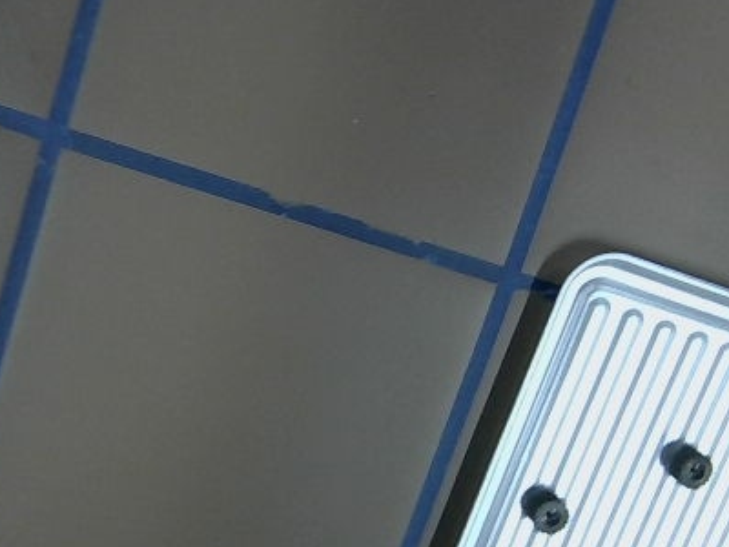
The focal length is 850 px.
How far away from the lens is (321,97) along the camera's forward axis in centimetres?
41.9

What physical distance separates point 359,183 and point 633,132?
144 mm

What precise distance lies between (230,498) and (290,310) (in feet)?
0.354

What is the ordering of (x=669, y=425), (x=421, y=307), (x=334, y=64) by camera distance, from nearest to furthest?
(x=334, y=64)
(x=421, y=307)
(x=669, y=425)

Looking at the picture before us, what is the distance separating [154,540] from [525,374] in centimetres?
21.9

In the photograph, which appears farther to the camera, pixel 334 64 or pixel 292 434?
pixel 292 434

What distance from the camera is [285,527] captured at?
0.456 meters

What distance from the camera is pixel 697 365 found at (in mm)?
471

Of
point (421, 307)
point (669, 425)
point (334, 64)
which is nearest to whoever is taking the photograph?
point (334, 64)

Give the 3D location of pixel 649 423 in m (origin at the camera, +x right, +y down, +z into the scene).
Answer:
(0.157, 0.083, 0.473)

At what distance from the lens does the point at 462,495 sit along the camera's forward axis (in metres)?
0.468

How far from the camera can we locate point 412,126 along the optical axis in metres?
0.428

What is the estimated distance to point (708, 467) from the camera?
0.471 m

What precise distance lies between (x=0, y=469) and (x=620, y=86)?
374mm

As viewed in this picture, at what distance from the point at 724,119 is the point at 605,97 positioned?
66 mm

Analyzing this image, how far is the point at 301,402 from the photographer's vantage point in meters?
0.445

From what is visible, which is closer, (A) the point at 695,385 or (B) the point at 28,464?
(B) the point at 28,464

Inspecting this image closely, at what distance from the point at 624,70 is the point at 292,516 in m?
0.290

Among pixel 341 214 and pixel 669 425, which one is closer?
pixel 341 214

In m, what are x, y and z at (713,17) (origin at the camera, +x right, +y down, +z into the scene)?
(0.176, -0.129, 0.440)

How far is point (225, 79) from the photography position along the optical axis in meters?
0.411

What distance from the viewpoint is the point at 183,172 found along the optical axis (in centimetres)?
41.6

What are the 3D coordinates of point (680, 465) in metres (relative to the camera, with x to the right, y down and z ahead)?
(0.173, 0.106, 0.469)
